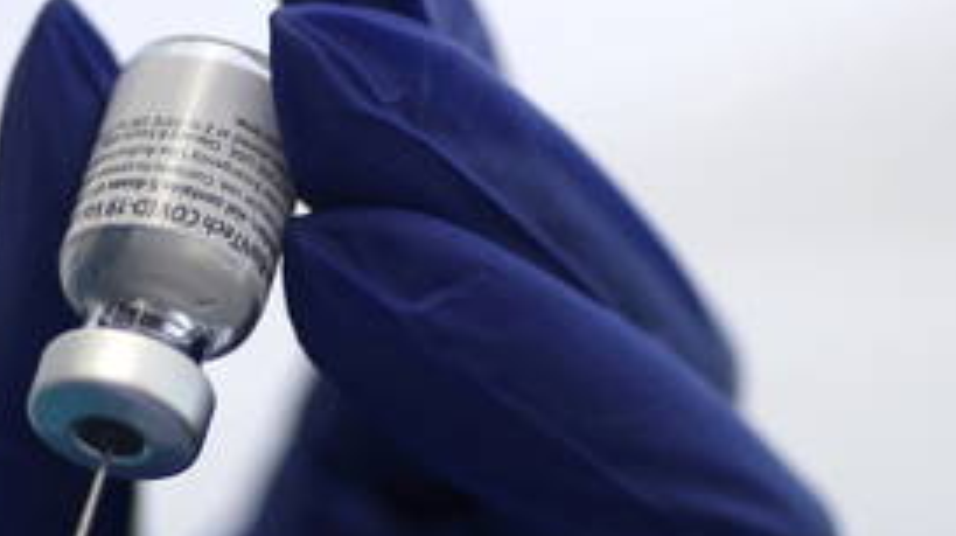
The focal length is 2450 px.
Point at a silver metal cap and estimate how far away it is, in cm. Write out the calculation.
Pixel: (120, 401)
Edge pixels: (36, 376), (208, 429)
Size in pixels = sqrt((208 - 36)^2 + (429 - 376)^2) = 180 px
Actual size ≈ 1.4 cm
Depth = focal length * actual size / size in pixels = 2450 * 1.4 / 180 = 19.1 cm
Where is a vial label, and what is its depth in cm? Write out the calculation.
Pixel: (190, 159)
Edge pixels: (110, 106), (285, 215)
Size in pixels = sqrt((285 - 110)^2 + (215 - 106)^2) = 206 px
Actual size ≈ 1.6 cm
Depth = focal length * actual size / size in pixels = 2450 * 1.6 / 206 = 19.0 cm
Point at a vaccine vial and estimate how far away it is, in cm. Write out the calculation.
Pixel: (166, 257)
Edge pixels: (110, 467), (222, 43)
Size in pixels = sqrt((222 - 110)^2 + (467 - 43)^2) = 439 px
Actual size ≈ 3.4 cm
Depth = focal length * actual size / size in pixels = 2450 * 3.4 / 439 = 19.0 cm
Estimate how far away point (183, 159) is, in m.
0.191
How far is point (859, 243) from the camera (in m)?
0.258
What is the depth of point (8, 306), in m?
0.220
